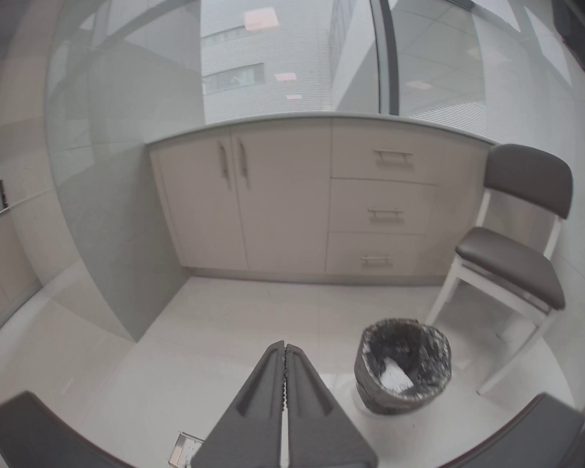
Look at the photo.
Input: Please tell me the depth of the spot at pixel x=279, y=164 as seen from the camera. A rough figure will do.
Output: around 0.69 m
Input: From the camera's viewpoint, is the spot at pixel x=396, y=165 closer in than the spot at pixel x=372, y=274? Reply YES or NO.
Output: YES
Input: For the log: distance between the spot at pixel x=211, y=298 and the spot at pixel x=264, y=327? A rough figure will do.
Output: around 0.34 m
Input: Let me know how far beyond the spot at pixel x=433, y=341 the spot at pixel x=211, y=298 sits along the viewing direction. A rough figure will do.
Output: around 0.51 m
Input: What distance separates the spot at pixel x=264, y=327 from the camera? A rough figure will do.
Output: around 0.73 m
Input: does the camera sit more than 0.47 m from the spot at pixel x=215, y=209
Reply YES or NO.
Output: YES
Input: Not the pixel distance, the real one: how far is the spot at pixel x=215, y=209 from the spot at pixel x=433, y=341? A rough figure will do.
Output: around 0.91 m
